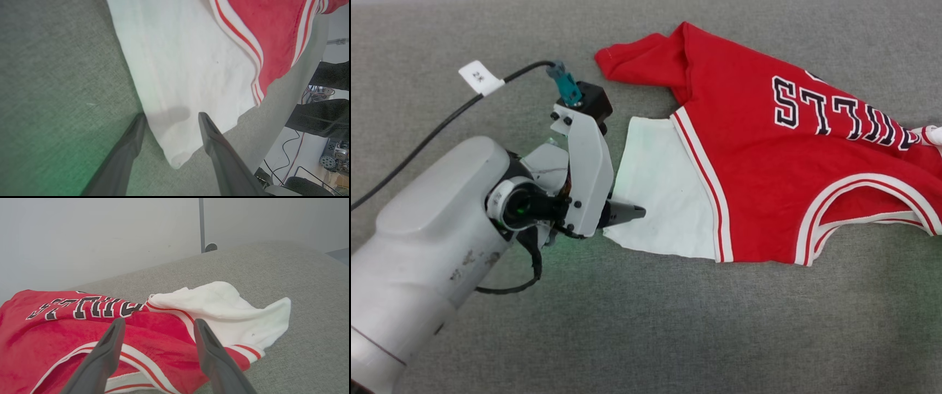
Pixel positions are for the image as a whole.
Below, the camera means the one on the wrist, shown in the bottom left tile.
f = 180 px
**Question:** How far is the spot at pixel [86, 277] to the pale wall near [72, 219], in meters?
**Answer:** roughly 0.165 meters

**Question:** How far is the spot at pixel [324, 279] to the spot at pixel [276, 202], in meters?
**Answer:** roughly 0.382 meters

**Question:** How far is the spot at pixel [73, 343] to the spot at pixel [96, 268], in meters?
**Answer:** roughly 0.363 meters

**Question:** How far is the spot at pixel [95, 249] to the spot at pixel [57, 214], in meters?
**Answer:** roughly 0.117 meters

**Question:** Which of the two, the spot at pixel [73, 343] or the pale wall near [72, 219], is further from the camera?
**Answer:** the pale wall near [72, 219]

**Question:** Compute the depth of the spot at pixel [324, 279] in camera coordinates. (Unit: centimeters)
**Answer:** roughly 26.0 centimeters

